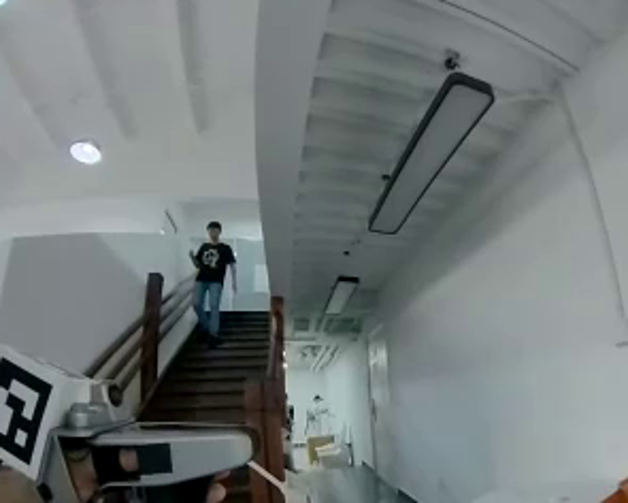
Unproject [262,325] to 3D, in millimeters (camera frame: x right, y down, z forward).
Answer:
(-697, 937, 4411)

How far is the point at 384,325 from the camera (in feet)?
12.810

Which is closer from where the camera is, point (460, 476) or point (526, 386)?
point (526, 386)

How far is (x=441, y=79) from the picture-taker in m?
1.506

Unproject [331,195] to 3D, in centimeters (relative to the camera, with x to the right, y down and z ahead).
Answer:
(11.5, -40.8, 248.7)

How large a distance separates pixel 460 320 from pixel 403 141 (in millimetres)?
1209

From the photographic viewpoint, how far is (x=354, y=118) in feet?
5.967

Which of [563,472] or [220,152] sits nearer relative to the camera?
[563,472]

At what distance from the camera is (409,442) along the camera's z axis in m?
2.774

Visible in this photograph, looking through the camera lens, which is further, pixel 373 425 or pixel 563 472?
pixel 373 425

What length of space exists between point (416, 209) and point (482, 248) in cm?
75.2

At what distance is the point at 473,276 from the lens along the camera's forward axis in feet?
6.309

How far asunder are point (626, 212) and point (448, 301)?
5.017 feet

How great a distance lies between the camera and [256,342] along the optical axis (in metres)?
4.200

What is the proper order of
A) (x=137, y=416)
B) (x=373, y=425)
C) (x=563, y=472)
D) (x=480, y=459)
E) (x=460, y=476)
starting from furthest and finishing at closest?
(x=373, y=425)
(x=137, y=416)
(x=460, y=476)
(x=480, y=459)
(x=563, y=472)

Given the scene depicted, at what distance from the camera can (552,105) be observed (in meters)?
1.352

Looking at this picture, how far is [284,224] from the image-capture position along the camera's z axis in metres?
2.559

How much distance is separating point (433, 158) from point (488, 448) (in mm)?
1655

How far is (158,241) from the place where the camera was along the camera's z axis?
4.514 meters

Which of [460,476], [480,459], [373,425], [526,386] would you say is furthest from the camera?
[373,425]

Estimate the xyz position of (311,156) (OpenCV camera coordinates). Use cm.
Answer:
(-2.6, -58.0, 213.0)

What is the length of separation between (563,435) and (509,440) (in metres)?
0.423

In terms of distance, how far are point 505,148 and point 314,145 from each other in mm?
1111
